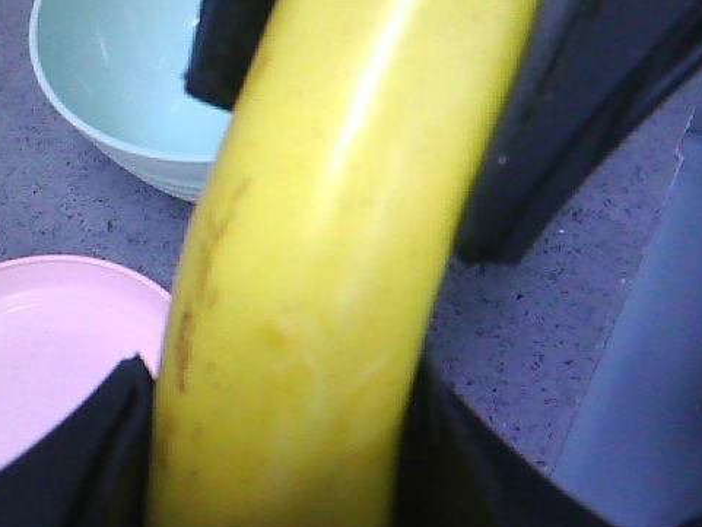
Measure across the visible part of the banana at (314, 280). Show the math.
Real size ≈ 3.5 cm
Endpoints: (184, 247), (431, 310)
Size in the image = √((431 − 184)² + (310 − 247)²) = 255 px
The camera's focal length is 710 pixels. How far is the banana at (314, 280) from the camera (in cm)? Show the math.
Distance = focal length × real size ÷ size in the image = 710 × 3.5 ÷ 255 = 9.7 cm
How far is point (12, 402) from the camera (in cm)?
33.5
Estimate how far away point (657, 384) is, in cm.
101.0
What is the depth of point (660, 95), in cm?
8.4
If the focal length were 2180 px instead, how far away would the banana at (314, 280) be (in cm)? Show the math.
Distance = focal length × real size ÷ size in the image = 2180 × 3.5 ÷ 255 = 29.9 cm
